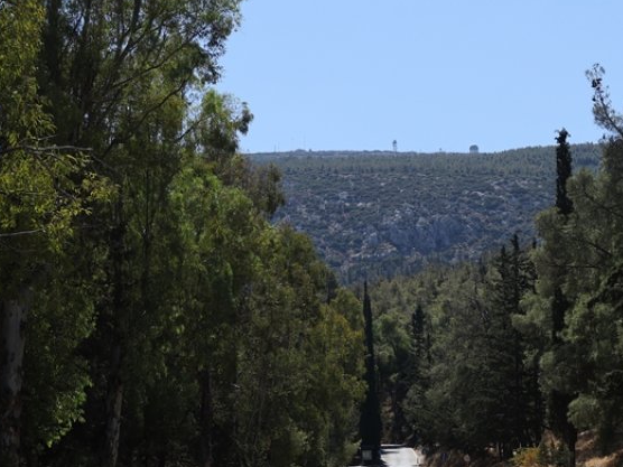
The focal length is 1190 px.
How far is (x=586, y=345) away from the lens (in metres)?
42.8

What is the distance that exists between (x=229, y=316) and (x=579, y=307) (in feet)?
42.2

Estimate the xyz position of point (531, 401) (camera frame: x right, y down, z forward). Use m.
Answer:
(13.06, 9.97, 70.27)

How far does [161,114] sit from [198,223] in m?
8.34

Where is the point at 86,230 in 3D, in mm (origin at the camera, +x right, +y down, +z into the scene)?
(-4552, -78, 24610)

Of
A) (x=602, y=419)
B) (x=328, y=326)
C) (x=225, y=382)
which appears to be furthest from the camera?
(x=328, y=326)

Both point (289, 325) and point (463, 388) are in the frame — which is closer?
point (289, 325)

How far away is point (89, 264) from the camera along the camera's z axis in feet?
85.8

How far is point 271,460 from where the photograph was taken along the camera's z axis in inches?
2224

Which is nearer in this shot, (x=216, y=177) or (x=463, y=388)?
(x=216, y=177)

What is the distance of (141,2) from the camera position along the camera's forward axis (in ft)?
86.7

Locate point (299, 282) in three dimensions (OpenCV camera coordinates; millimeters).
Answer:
(-549, 2383, 58054)

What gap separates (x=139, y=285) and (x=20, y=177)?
16.2 m

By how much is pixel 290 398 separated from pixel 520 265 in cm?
2164

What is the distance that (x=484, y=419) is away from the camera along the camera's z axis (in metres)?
71.4

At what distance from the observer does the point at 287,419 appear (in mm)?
56156

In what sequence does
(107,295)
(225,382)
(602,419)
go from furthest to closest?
1. (225,382)
2. (602,419)
3. (107,295)

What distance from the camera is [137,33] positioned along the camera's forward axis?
1028 inches

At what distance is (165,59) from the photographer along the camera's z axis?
26036 millimetres

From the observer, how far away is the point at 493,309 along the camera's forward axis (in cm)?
7220

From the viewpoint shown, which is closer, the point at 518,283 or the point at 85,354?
the point at 85,354

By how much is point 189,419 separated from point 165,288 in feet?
34.8

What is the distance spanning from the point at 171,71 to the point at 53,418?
797 centimetres
